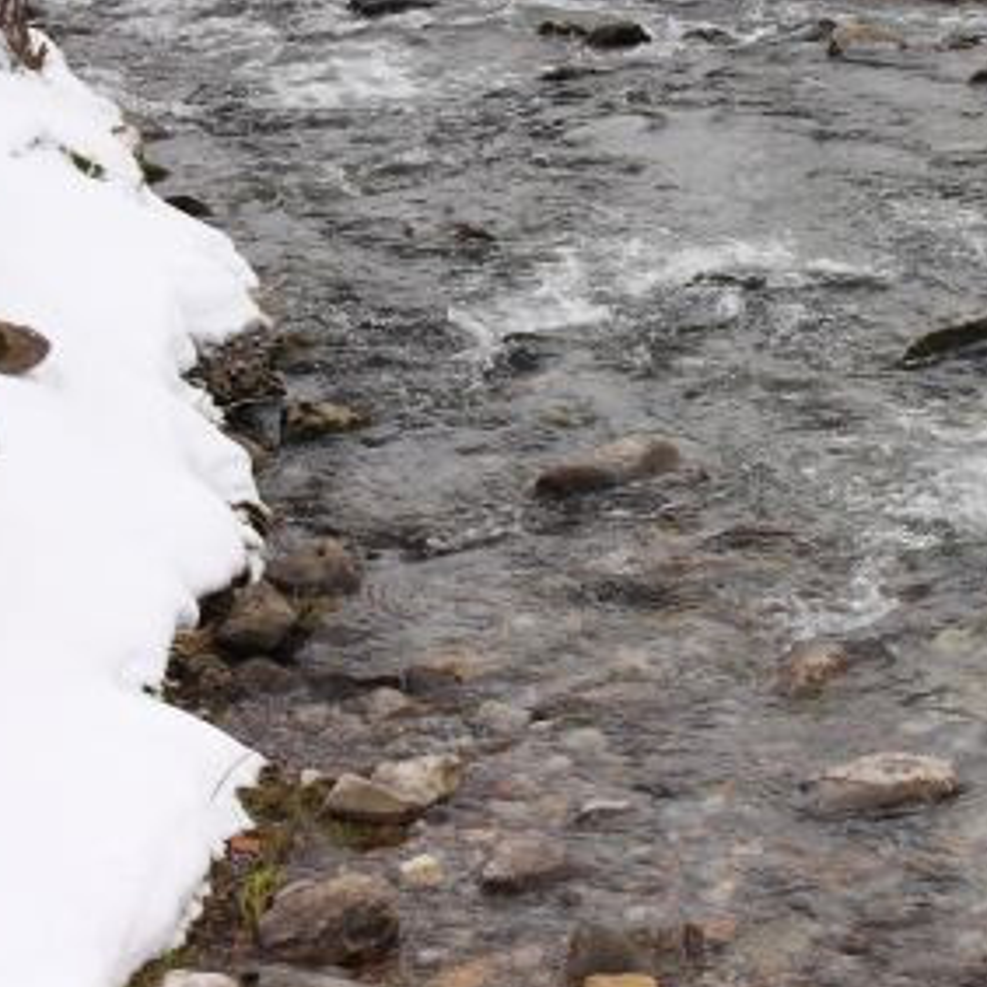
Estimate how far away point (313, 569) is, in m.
6.234
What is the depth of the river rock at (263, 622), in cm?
579.3
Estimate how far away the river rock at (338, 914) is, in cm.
437.5
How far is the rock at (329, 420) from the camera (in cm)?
755.9
